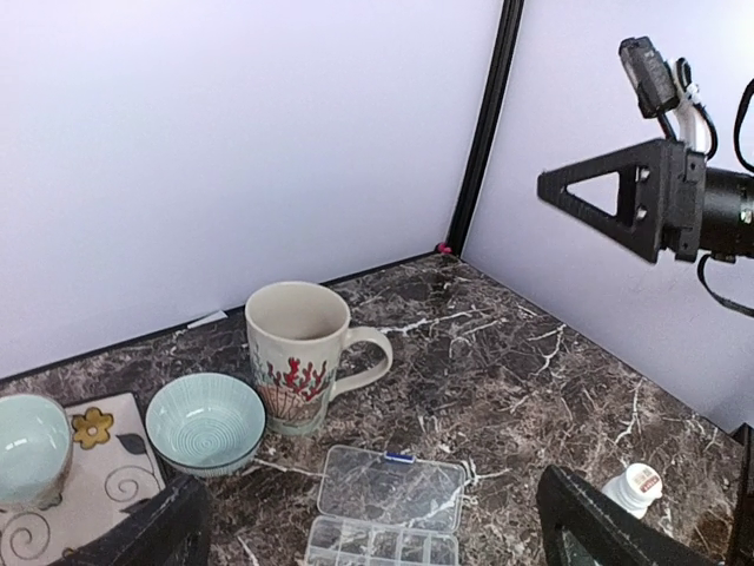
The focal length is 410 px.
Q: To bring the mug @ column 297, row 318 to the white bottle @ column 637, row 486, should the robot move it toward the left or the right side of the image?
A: right
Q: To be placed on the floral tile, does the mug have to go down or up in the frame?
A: down
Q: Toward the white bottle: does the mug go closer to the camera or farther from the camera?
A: closer
